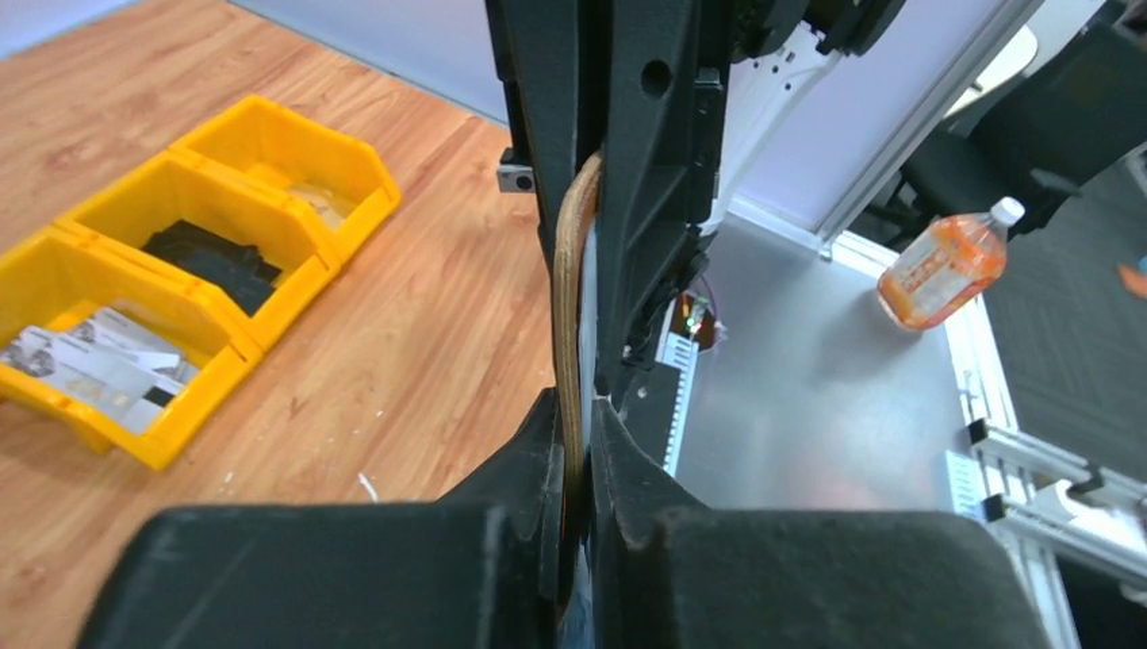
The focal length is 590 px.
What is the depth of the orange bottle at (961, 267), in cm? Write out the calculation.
Real size ~ 10.5 cm
Edge pixels: (929, 228), (981, 291)
Size in pixels = sqrt((981 - 929)**2 + (291 - 228)**2) = 82 px
Depth = focal length * real size / size in pixels = 590 * 10.5 / 82 = 75.5 cm
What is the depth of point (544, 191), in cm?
15.3
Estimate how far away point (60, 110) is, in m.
0.619
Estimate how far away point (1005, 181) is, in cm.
215.2
